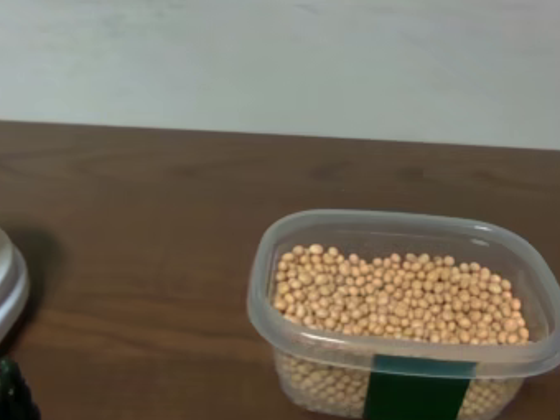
Camera-to-surface at (463, 14) range? Measure in inches. Roughly is fine. Leave out the unit.
21
what depth is the surface at (79, 369) at
Measure in inches. Roughly is fine. Leave out the unit.
12
How far from the camera would you say the surface at (539, 341) is? Measure in inches. Roughly is fine. Leave out the unit.
9
is the surface at (514, 144) nearer to camera compared to the surface at (312, 229)
(yes/no)
No
Camera-to-surface at (399, 10) range? Measure in inches. Roughly is fine. Leave out the unit.
22
How far is the surface at (79, 369) to the surface at (399, 10)? Measure in inches. Roughly is fine. Leave out the unit.
18
So is the surface at (261, 407) further from the camera than 4.8 inches, would you say? (yes/no)
Yes
